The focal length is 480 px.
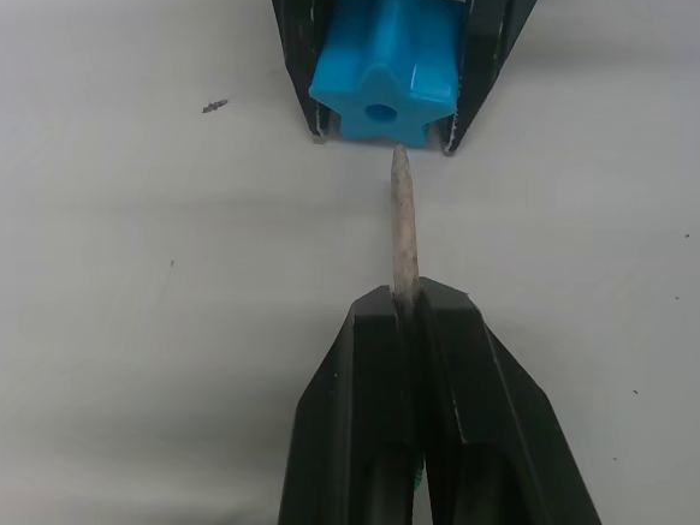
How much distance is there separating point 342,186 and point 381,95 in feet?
0.084

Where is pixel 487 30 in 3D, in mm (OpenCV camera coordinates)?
(28, -48, 96)

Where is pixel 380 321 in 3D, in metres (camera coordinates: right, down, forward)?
(0.005, 0.009, 0.073)

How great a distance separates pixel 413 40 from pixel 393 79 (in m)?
0.013

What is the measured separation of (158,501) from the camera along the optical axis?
0.097 metres

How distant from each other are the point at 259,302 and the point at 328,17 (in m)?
0.068

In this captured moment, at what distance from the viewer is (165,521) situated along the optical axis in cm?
9.5

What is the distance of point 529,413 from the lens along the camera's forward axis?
0.203 feet

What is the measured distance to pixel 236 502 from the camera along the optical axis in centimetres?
9.3

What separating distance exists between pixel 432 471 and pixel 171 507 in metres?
0.059

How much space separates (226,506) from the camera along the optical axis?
93 millimetres

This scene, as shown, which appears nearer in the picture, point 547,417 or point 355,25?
point 547,417

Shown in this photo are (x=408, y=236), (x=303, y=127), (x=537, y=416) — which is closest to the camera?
(x=537, y=416)

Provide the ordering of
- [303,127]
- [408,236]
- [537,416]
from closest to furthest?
[537,416]
[408,236]
[303,127]

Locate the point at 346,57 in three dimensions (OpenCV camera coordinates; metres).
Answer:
(-0.001, -0.045, 0.103)

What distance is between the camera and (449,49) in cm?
10.4

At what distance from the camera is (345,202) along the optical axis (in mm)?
116

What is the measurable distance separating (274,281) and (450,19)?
72 millimetres

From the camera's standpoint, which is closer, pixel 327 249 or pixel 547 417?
pixel 547 417

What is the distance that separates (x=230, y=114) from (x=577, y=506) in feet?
0.382

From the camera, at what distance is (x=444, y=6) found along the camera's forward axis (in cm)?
10.7

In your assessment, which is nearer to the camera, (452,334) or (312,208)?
(452,334)

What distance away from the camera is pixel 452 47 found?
0.342 ft
